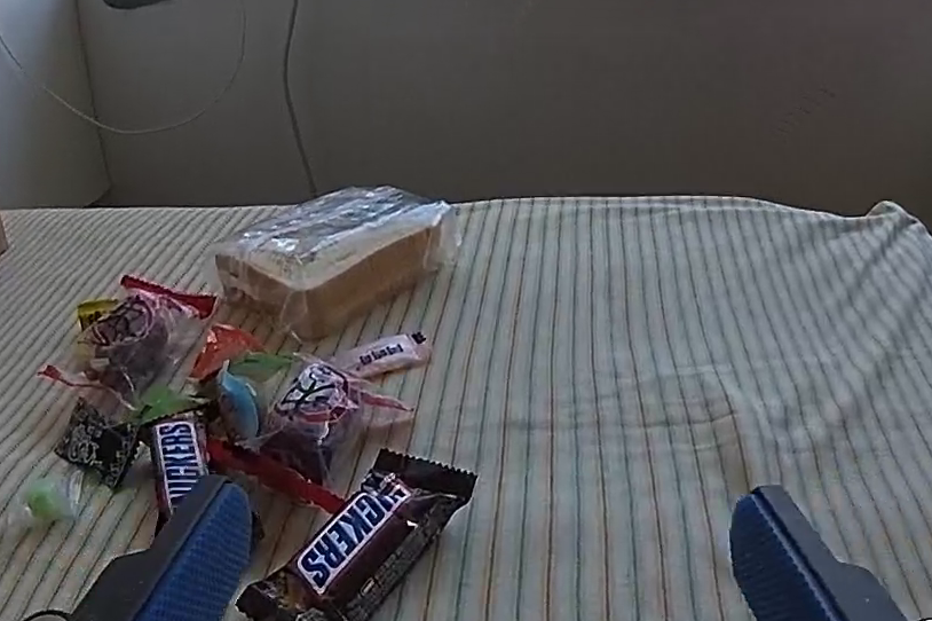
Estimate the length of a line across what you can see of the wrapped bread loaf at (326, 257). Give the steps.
True size ≈ 10.9 cm
Edges: (245, 302), (430, 200)
Size in pixels = sqrt((430 - 245)^2 + (302 - 200)^2) = 211 px
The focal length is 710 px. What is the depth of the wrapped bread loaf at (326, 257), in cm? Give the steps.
Distance from the camera = focal length * true size / size in pixels = 710 * 10.9 / 211 = 36.7 cm
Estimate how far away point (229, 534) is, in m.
0.098
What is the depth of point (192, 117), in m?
0.791
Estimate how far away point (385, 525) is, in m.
0.213
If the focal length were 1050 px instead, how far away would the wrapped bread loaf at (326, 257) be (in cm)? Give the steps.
Distance from the camera = focal length * true size / size in pixels = 1050 * 10.9 / 211 = 54.2 cm
